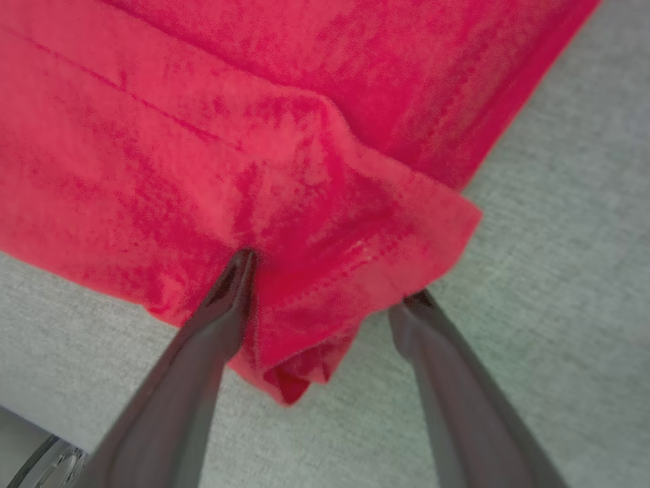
Looking at this photo, is pixel (163,313) farther from the camera than pixel (232,59)?
Yes.

Please estimate how far pixel (406,419) lies from pixel (630,199). I need it in m.
About 0.090 m.

Can you tell how far pixel (329,128) is from the camera (m)?
About 0.081 m.

Taking depth into account, what's the distance between pixel (329,128) and pixel (163,313) (m)?
About 0.078 m.

Which is further into the scene, pixel (238,33) or pixel (406,419)?
Pixel (406,419).

